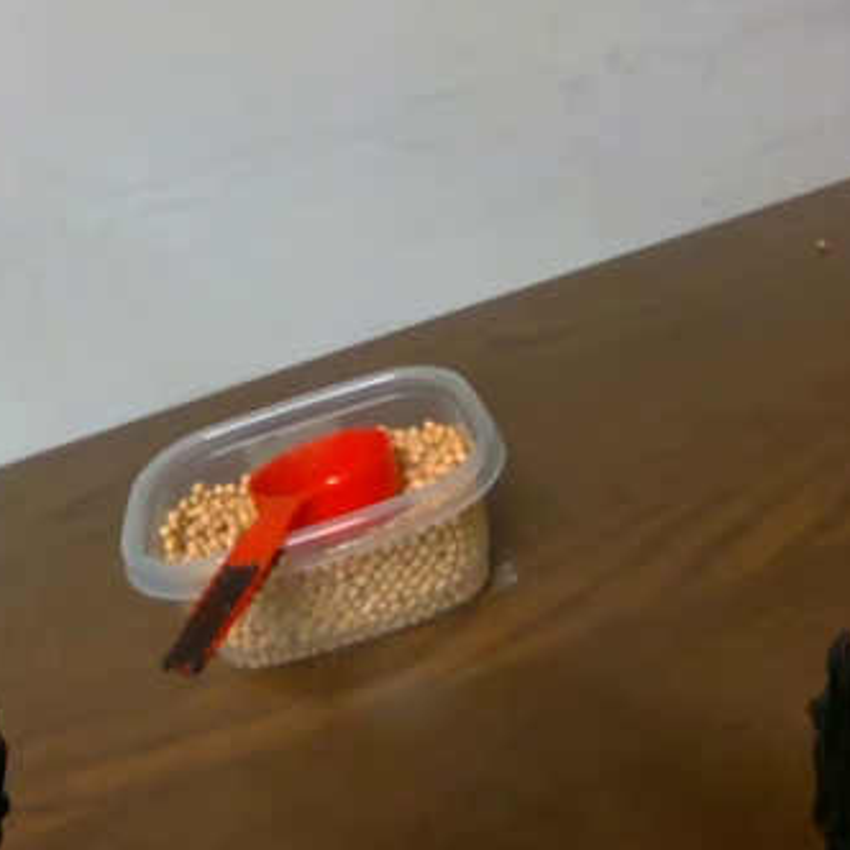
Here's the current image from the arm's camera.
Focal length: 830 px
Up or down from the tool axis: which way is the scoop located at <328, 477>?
down

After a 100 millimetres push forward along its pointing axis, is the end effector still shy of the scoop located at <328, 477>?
yep

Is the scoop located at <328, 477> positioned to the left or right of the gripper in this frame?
left

